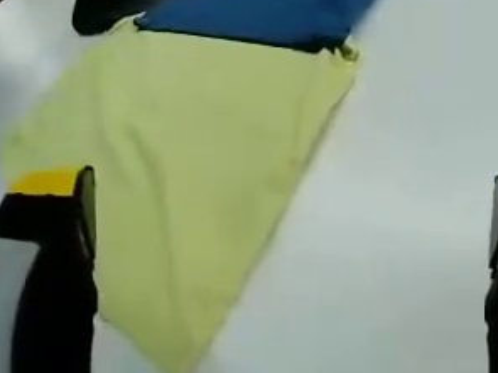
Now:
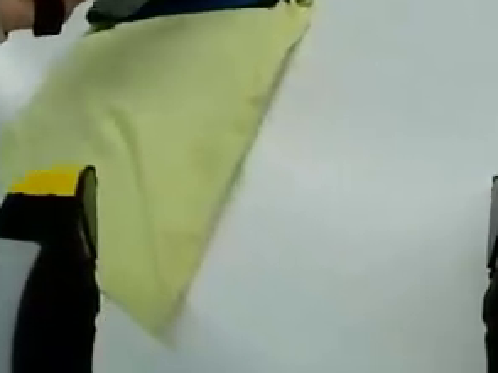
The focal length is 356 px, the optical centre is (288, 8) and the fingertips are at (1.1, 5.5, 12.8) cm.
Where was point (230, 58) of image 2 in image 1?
[266, 103]
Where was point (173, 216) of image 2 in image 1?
[200, 271]
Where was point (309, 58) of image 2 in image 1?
[353, 117]
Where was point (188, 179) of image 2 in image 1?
[217, 231]
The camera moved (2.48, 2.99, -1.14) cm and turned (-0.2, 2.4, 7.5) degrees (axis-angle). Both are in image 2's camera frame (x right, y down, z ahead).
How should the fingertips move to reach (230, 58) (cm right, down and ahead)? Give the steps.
Same point in image 1: (266, 103)
Lens distortion: small
With the camera's turn undone = (266, 103) rotated by (0.2, -2.4, -7.5) degrees = (264, 105)
Parallax in y = 105 − 58 = 47 px
Pixels from centre = 105 − 8 = 97 px
Depth = (focal length × move down − pixels from centre × move ahead) / parallax = (356 × 2.99 − 97 × (-1.14)) / 47 = (1064.44 − (-110.58)) / 47 = 1175.02 / 47 = 25.0 cm
Right of the camera = (x − centre x) × depth / focal length = (230 − 288) × 25.0 / 356 = -4.1 cm
Down from the camera = (y − centre y) × depth / focal length = (58 − 8) × 25.0 / 356 = 3.5 cm
Offset = (right, down, depth) − fingertips = (-4.1, 3.5, 25.0) − (1.1, 5.5, 12.8) = (-5.2, -2.0, 12.2) cm
Is that point where the fingertips would close? no
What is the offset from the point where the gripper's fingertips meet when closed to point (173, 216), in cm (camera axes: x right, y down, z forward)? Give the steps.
Same point in image 1: (200, 271)
Lens distortion: too large to triangulate
Depth by eye ≈ 15.2 cm
Right of the camera ≈ -5.9 cm
Down from the camera ≈ 10.6 cm
Offset = (right, down, depth) − fingertips = (-5.9, 10.6, 15.2) − (1.1, 5.5, 12.8) = (-7.0, 5.1, 2.4) cm
Is that point where the fingertips would close? no
